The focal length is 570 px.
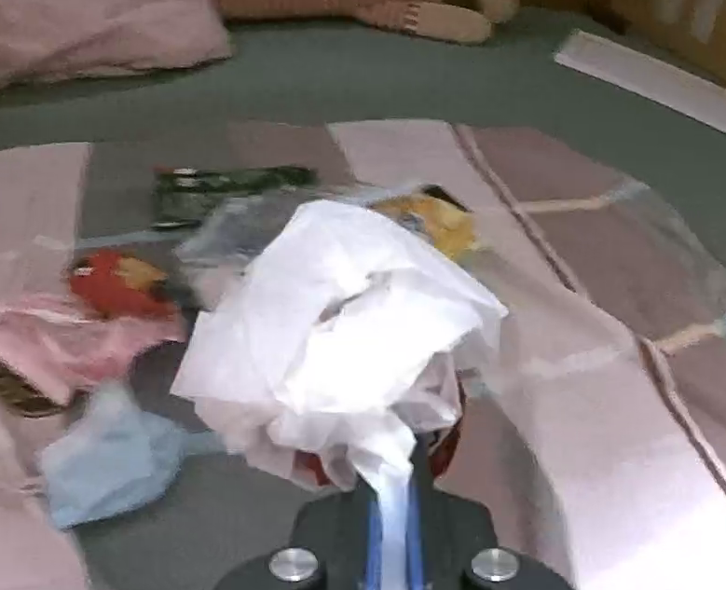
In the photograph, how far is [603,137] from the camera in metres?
0.77

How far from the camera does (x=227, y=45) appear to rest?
797mm

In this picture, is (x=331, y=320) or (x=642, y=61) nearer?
(x=331, y=320)

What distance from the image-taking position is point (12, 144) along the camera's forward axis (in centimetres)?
54.3

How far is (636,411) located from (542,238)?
0.687ft

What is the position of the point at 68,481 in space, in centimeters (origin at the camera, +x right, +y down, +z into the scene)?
(-14.8, 9.1, 24.8)

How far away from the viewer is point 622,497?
0.32 meters

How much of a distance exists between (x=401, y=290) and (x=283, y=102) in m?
0.64

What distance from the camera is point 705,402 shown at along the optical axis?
1.282 ft

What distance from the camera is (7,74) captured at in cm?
63.5

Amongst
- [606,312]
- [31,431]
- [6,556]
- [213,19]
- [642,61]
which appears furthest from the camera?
[642,61]

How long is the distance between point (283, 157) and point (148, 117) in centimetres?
18.9

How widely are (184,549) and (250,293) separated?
213 mm

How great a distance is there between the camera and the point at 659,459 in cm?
34.5

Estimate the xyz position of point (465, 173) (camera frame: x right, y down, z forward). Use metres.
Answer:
(0.110, -0.131, 0.603)

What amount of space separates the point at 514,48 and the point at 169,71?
683 mm

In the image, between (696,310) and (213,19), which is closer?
(696,310)

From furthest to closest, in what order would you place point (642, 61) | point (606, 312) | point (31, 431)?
point (642, 61) > point (606, 312) > point (31, 431)

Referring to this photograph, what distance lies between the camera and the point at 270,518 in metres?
0.29

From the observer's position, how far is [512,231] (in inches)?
20.84

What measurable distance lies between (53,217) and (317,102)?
371 mm

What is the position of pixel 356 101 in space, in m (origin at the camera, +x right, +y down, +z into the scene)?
(-0.010, -0.252, 0.717)

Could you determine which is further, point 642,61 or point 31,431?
point 642,61
